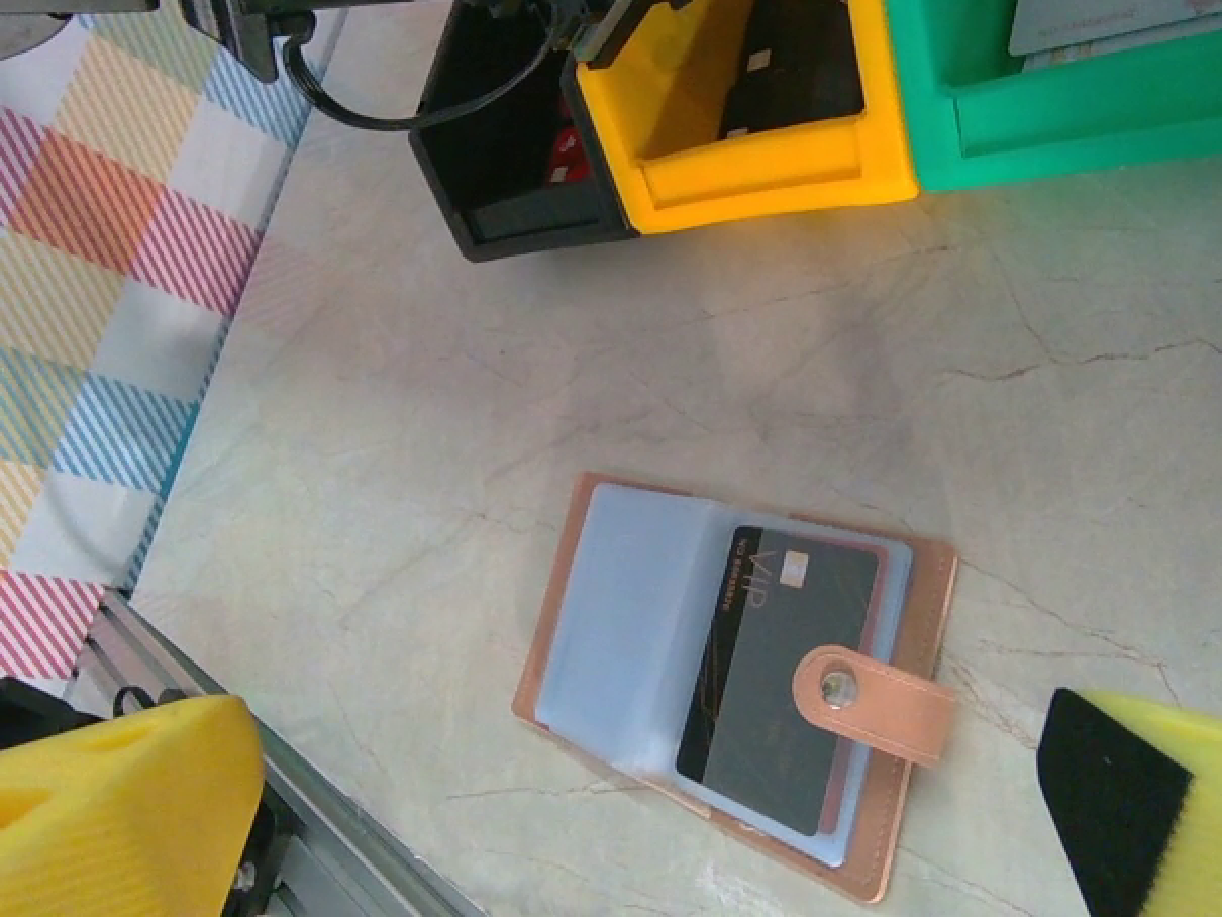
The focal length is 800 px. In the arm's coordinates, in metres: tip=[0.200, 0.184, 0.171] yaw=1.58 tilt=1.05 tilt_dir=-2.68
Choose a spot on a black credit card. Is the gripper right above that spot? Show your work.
Black credit card: pixel (778, 659)
Going straight down, the gripper lands at: (1025, 767)
Offset right in the picture ≈ -0.066 m
Offset up in the picture ≈ 0.034 m
Picture right, in the arm's axes = (cos(yaw), sin(yaw)) = (cos(1.58), sin(1.58)) = (-0.009, 1.000)
Picture up, in the arm's axes = (-sin(yaw), cos(yaw)) = (-1.000, -0.009)
Move = offset right × picture right + offset up × picture up = -0.066 × (-0.009, 1.000) + 0.034 × (-1.000, -0.009) = (-0.033, -0.066) m
Target = tip + move = (0.200, 0.184) + (-0.033, -0.066) = (0.167, 0.118) m
Distance to move = √((-0.033)² + (-0.066)²) = 0.074 m
Lined up (within 0.02 m)? 0.074 ≥ 0.02, so no
